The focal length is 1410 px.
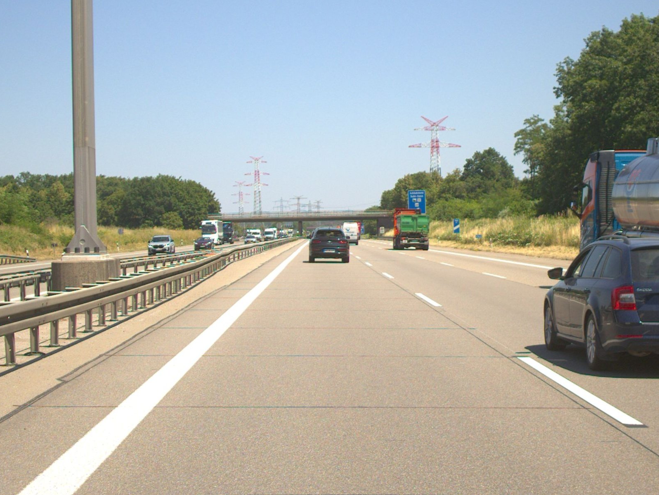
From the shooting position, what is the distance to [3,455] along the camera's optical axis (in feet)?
31.2

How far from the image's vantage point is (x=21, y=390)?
13.3 meters

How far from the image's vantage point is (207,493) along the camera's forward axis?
8.20 meters

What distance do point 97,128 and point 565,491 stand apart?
1979cm

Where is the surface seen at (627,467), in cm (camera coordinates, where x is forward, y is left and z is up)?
(912, -192, -141)

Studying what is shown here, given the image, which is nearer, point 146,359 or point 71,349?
point 146,359

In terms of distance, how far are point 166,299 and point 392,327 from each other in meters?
8.40

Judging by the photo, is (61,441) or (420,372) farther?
(420,372)

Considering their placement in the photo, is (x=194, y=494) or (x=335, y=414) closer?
(x=194, y=494)

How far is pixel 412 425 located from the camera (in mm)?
11078

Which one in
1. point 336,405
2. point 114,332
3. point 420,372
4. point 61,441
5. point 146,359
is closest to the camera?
point 61,441

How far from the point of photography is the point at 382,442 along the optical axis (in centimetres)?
1018

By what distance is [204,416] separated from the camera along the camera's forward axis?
37.7ft

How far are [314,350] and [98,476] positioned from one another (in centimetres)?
937

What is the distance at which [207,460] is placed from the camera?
9287mm

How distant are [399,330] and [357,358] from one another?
15.9 ft

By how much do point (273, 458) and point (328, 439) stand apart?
1.00 metres

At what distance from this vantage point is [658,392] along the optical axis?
44.5 ft

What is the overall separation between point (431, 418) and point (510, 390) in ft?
7.76

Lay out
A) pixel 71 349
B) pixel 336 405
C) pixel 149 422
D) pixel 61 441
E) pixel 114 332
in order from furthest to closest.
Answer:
1. pixel 114 332
2. pixel 71 349
3. pixel 336 405
4. pixel 149 422
5. pixel 61 441

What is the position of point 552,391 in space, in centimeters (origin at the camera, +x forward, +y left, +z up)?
(1360, -214, -137)

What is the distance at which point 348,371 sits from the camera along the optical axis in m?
15.3

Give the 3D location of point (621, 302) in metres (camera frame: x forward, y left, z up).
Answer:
(14.45, -2.98, -0.55)
